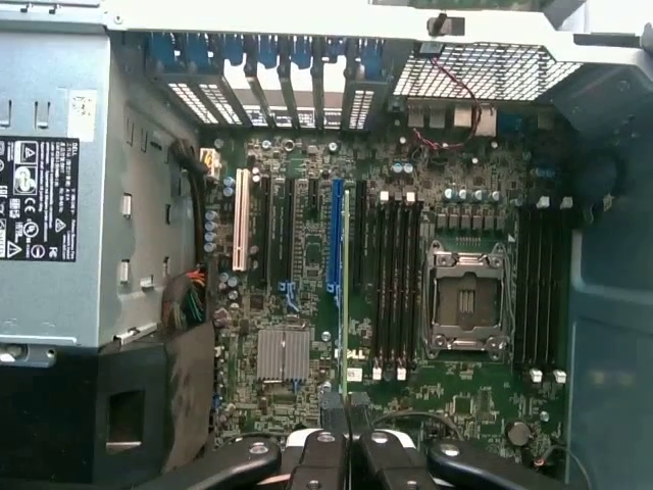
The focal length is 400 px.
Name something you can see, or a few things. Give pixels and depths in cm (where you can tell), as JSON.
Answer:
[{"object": "CPU socket", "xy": [468, 298], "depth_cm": 34.9}, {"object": "ram", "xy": [346, 291]}]

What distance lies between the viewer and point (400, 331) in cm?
34.8

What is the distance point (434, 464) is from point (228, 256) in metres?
0.29

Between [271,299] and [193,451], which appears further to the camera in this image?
[271,299]

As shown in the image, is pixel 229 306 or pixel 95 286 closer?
pixel 95 286

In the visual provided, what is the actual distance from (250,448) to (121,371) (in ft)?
0.52

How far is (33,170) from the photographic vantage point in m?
0.21

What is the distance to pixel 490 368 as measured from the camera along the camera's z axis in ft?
1.15

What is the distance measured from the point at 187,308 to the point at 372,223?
0.17m

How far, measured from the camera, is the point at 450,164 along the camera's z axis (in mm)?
352

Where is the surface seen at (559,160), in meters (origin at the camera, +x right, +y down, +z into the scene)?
(0.206, -0.079, 0.351)

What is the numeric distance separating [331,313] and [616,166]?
0.25 m

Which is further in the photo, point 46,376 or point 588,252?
point 588,252

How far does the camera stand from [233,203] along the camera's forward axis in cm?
35.1

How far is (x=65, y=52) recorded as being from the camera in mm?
206

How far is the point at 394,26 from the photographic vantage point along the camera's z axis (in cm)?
20.2

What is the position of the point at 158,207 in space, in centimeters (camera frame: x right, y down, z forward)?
(-11.6, -2.9, 27.7)

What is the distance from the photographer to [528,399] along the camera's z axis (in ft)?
1.15
